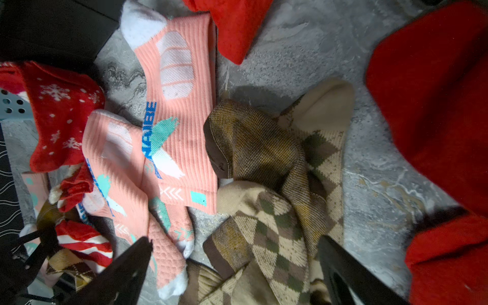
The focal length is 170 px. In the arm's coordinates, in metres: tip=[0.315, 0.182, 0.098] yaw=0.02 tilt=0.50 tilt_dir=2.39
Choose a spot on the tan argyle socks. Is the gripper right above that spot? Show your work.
Tan argyle socks: at (274, 229)
Going straight down, the gripper lands at: (260, 209)
Error right in the image: about 0.011 m
Error up in the image: about -0.017 m
Image right, in the arm's axes = (cos(yaw), sin(yaw)) = (cos(0.02), sin(0.02)) = (1.000, 0.020)
Image up, in the arm's axes = (-sin(yaw), cos(yaw)) = (-0.020, 1.000)
Move = error right * image right + error up * image up = 0.011 * (1.000, 0.020) + (-0.017) * (-0.020, 1.000) = (0.011, -0.017) m
New position = tip + move = (0.315, 0.182) + (0.011, -0.017) = (0.326, 0.165) m
Length of the move = sqrt(0.011^2 + (-0.017)^2) = 0.02025 m
Lined up (within 0.02 m)? 0.02025 >= 0.02, so no
